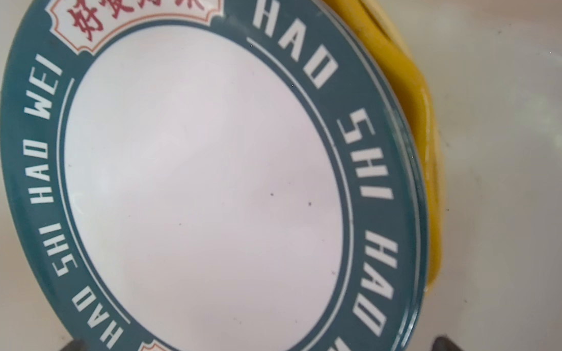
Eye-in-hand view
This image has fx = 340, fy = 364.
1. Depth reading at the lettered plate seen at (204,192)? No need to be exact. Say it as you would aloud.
One hundred thirty-eight millimetres.
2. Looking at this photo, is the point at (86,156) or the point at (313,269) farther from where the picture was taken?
The point at (86,156).
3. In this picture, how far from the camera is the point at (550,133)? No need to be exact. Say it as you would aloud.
One hundred twenty-six millimetres.
